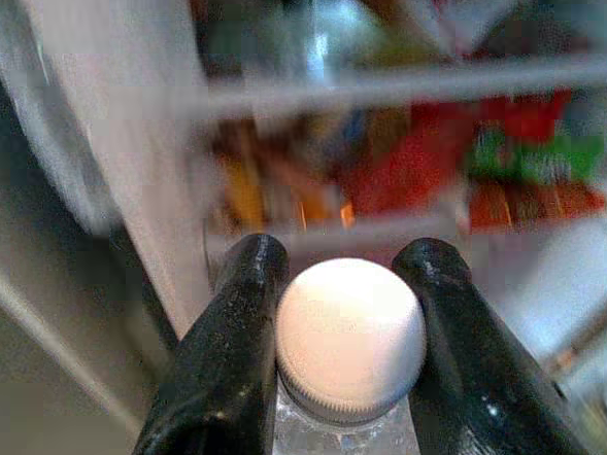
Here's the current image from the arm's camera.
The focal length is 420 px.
### Based on this photo, what's the distance between the spot at pixel (373, 438) and the spot at pixel (341, 317)?
[1] 4.1 cm
[2] 2.8 cm
[3] 9.0 cm
[4] 6.1 cm
[1] 4.1 cm

### Quick check: how far is the spot at pixel (587, 285) from the spot at pixel (199, 154)?
[1] 60.7 cm
[2] 87.3 cm
[3] 29.4 cm
[4] 42.2 cm
[1] 60.7 cm

### How far does the camera sit from the spot at pixel (587, 285)?
[1] 124.9 cm
[2] 244.6 cm
[3] 32.6 cm
[4] 63.8 cm
[4] 63.8 cm

### The spot at pixel (90, 173) — depth?
[1] 56.4 cm
[2] 28.5 cm
[2] 28.5 cm

### Find the distance between the spot at pixel (390, 115) and the camera.
[1] 95.4 cm
[2] 55.6 cm
[2] 55.6 cm

### Looking at this photo, what's the depth of the spot at pixel (341, 317)?
[1] 12.3 cm
[2] 7.5 cm
[2] 7.5 cm

### The spot at pixel (77, 110) or the spot at pixel (373, 438), which one's closer?
[1] the spot at pixel (373, 438)
[2] the spot at pixel (77, 110)
[1] the spot at pixel (373, 438)

### From where this photo was taken, how far away is the spot at pixel (199, 154)?
[1] 46.7 cm
[2] 22.9 cm
[1] 46.7 cm

